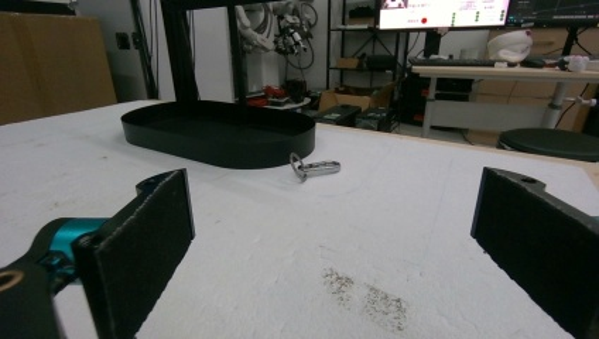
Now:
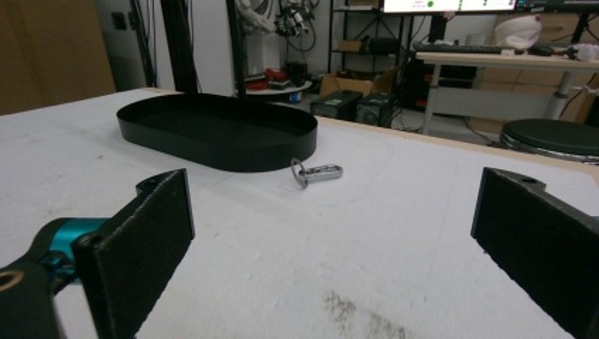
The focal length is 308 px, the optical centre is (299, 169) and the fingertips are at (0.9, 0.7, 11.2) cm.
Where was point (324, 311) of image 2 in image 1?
[322, 285]
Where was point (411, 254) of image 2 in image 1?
[408, 236]
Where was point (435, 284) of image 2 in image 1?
[431, 261]
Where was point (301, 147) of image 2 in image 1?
[300, 143]
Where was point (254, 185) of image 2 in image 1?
[255, 180]
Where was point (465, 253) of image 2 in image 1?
[460, 234]
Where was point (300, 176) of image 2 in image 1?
[299, 170]
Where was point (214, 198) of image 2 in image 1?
[215, 191]
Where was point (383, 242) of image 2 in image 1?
[380, 226]
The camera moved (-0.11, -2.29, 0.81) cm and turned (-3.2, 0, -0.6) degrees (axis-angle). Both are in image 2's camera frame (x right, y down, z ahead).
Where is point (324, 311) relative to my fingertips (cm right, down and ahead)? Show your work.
In image 1: (322, 285)
Lens distortion: small
Without the rotation = (322, 285) rotated by (3.2, 0, 0.6) degrees = (320, 266)
Parallax in y = 266 - 311 = -45 px
Pixels from centre = 266 - 169 = 97 px
Depth = (focal length * move down - pixels from centre * move ahead) / parallax = (308 * (-2.29) - 97 * 0.81) / (-45) = (-705.32 - 78.57) / (-45) = -783.89 / (-45) = 17.4 cm
Right of the camera = (x - centre x) * depth / focal length = (324 - 299) * 17.4 / 308 = 1.4 cm
Down from the camera = (y - centre y) * depth / focal length = (311 - 169) * 17.4 / 308 = 8.0 cm
Offset = (right, down, depth) - fingertips = (1.4, 8.0, 17.4) - (0.9, 0.7, 11.2) = (0.5, 7.3, 6.2) cm
Between the fingers? no
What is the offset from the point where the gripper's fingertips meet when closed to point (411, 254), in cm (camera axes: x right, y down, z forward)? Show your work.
In image 1: (408, 236)
Lens distortion: small
Without the rotation = (408, 236) rotated by (3.2, 0, 0.6) degrees = (406, 219)
Parallax in y = 219 - 254 = -35 px
Pixels from centre = 219 - 169 = 50 px
Depth = (focal length * move down - pixels from centre * move ahead) / parallax = (308 * (-2.29) - 50 * 0.81) / (-35) = (-705.32 - 40.5) / (-35) = -745.82 / (-35) = 21.3 cm
Right of the camera = (x - centre x) * depth / focal length = (411 - 299) * 21.3 / 308 = 7.7 cm
Down from the camera = (y - centre y) * depth / focal length = (254 - 169) * 21.3 / 308 = 5.9 cm
Offset = (right, down, depth) - fingertips = (7.7, 5.9, 21.3) - (0.9, 0.7, 11.2) = (6.8, 5.2, 10.1) cm
Between the fingers? no
